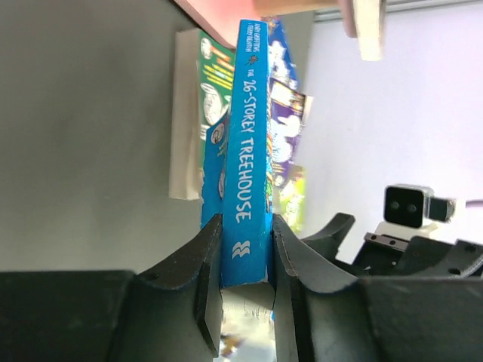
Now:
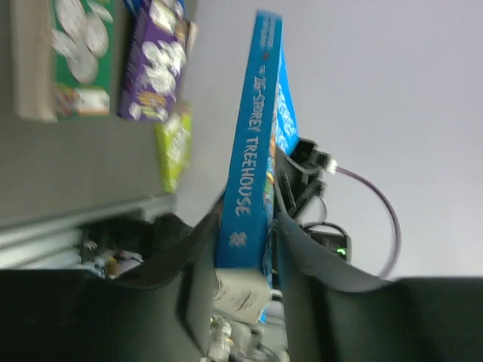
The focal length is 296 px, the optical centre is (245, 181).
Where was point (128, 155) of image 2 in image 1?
hidden
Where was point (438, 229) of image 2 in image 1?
out of view
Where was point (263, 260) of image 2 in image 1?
on the gripper
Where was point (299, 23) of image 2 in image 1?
[414, 77]
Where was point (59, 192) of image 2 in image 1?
hidden
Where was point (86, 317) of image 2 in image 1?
on the gripper
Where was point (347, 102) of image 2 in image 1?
out of view
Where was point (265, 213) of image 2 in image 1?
moved
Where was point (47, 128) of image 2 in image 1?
[189, 205]
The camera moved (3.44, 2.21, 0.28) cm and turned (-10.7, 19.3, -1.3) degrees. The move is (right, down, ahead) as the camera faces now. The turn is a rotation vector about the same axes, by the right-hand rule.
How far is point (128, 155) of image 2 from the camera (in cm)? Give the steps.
Match in image 1: hidden, so can't triangulate
Depth by eye ≈ 55.7 cm
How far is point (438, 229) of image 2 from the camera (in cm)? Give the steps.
Match in image 1: out of view, so can't triangulate
Depth by eye ≈ 76.8 cm
